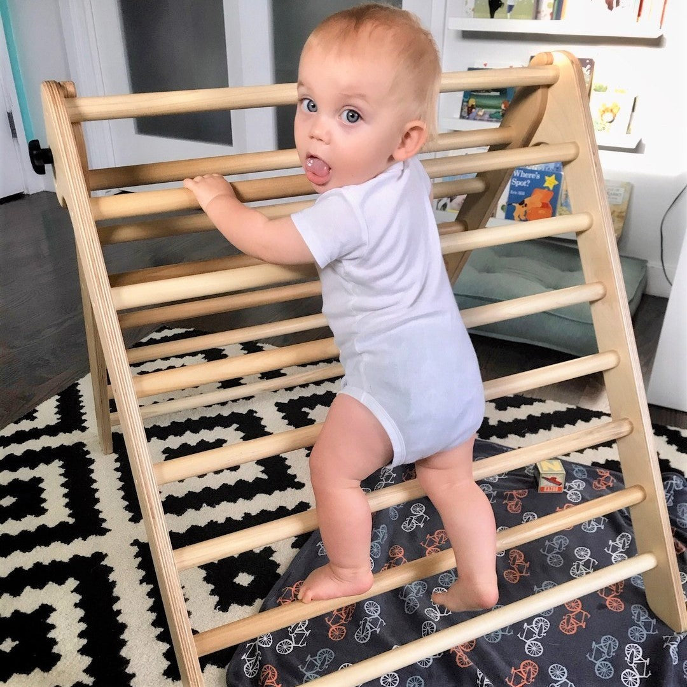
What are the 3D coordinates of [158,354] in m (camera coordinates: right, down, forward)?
(-0.41, 0.02, 1.54)

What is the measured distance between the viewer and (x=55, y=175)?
1.02 meters

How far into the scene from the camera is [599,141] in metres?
2.59

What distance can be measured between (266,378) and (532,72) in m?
1.25

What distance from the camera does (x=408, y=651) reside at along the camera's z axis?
105 cm

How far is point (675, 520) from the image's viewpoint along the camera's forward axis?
1492 millimetres

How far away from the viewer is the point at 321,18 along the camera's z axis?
10.5 feet

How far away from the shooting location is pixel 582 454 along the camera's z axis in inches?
69.7

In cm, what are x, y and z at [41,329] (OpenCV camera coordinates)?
(-105, -5, 240)

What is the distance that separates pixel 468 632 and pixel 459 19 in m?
2.29

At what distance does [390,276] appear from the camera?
92 centimetres

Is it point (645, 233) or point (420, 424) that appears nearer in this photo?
point (420, 424)

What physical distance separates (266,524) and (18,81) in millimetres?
3592

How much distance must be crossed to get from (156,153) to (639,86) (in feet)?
8.12

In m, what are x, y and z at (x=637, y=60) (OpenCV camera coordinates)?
(1.07, -1.03, 2.51)

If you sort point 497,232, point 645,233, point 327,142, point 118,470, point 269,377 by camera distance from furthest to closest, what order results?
1. point 645,233
2. point 269,377
3. point 118,470
4. point 497,232
5. point 327,142

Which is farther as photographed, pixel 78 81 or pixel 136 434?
pixel 78 81

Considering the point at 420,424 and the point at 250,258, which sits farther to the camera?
the point at 250,258

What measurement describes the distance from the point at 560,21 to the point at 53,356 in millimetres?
2117

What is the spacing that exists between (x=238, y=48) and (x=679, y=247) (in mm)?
2125

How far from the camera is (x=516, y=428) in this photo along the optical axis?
1863 mm

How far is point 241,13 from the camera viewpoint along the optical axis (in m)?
3.14

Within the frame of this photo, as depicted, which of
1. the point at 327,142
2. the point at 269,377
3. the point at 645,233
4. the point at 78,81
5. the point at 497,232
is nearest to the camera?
the point at 327,142
